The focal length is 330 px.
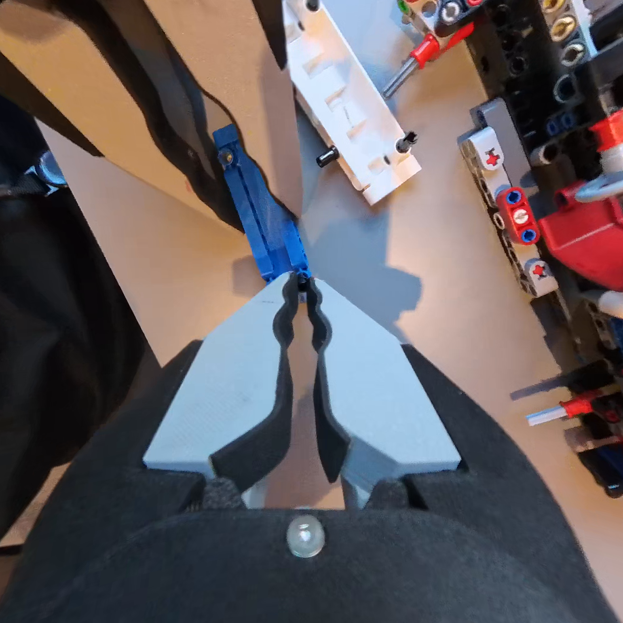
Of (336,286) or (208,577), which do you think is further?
(336,286)

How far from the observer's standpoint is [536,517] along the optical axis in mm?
57

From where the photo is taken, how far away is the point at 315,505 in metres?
0.206

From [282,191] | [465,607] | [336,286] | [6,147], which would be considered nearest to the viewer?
[465,607]

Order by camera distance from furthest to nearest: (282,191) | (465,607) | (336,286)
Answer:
(336,286) → (282,191) → (465,607)

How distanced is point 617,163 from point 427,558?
0.112 m

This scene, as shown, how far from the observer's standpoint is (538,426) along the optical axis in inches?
6.65

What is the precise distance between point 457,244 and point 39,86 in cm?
16.2

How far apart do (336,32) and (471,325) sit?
0.140 m

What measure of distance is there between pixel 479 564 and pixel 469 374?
133mm

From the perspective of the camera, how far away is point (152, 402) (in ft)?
0.248

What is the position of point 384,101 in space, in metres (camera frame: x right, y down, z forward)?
(0.031, -0.091, 0.141)

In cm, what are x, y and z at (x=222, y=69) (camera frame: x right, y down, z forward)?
(-2.6, -7.1, 9.5)

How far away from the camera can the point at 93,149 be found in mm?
110

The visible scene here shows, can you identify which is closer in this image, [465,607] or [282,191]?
[465,607]

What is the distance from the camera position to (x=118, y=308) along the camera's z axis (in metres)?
0.233

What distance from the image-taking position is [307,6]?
127 millimetres

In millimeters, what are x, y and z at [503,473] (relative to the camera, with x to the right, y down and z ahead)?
(37, 31, 63)

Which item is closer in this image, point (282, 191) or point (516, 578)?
point (516, 578)

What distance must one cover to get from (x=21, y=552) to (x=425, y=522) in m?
0.064

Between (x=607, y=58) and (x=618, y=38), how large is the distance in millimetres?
17

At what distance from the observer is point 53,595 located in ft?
0.150

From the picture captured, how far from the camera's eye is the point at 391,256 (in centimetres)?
15.8
